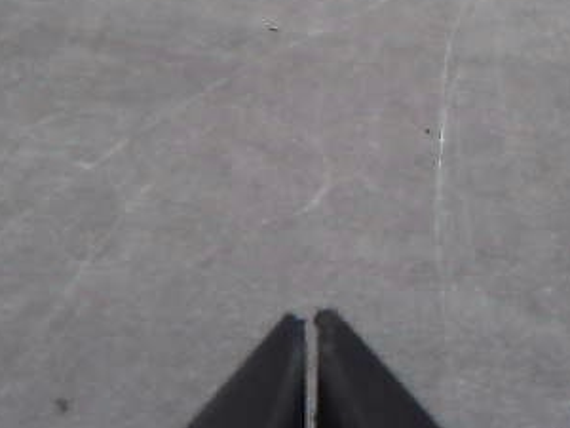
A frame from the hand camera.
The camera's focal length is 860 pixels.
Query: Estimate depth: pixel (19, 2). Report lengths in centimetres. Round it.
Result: 44 cm.
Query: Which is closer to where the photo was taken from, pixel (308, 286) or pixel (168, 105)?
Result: Pixel (308, 286).
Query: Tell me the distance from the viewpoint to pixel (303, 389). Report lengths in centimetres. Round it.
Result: 11 cm.
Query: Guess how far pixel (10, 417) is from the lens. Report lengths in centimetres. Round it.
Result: 25 cm.
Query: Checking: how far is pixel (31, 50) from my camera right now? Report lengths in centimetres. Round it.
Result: 40 cm.
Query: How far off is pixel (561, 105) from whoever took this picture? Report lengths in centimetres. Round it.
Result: 41 cm.
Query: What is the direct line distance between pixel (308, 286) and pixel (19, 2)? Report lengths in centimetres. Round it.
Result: 24 cm.
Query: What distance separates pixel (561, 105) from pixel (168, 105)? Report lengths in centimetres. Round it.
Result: 19 cm.
